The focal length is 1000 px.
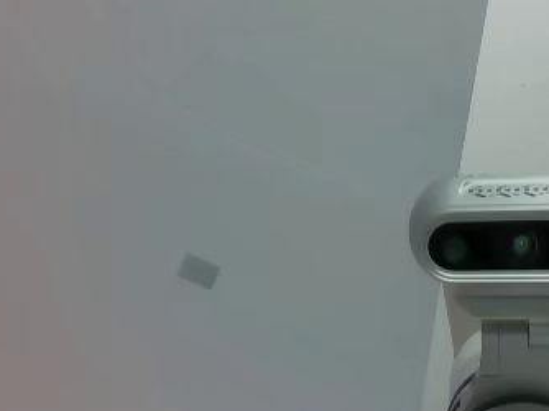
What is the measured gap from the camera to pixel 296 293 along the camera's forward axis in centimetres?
80.9

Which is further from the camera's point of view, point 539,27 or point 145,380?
point 539,27

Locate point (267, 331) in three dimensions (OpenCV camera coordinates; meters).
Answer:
(-0.006, 0.101, 0.806)

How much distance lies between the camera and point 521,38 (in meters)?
2.271

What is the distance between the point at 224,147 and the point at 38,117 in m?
0.146

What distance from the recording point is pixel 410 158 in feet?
2.694

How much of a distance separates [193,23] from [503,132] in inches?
62.18

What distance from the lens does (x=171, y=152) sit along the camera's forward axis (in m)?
0.799

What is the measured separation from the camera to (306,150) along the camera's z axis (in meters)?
0.811

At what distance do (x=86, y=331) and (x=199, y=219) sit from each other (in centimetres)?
12.3

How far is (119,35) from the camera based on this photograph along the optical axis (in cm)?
79.5

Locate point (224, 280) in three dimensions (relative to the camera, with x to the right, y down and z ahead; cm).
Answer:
(-4.0, 6.0, 80.3)

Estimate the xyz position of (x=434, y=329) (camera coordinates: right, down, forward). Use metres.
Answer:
(0.132, 0.102, 0.821)

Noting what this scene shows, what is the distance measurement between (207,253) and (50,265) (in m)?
0.122

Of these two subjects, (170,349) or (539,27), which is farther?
(539,27)

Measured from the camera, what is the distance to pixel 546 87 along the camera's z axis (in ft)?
7.483

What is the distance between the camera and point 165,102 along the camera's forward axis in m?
0.799

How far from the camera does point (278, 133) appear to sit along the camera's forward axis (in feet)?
2.653

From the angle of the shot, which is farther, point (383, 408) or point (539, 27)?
point (539, 27)

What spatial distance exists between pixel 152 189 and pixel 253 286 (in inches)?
4.42

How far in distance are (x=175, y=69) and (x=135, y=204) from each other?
0.112 m
